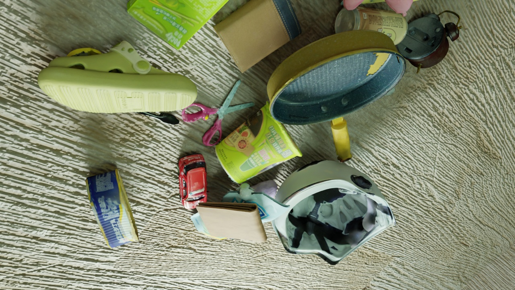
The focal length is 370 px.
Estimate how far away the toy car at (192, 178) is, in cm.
66.7
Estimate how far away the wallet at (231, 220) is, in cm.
67.4
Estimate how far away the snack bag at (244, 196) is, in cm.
70.3
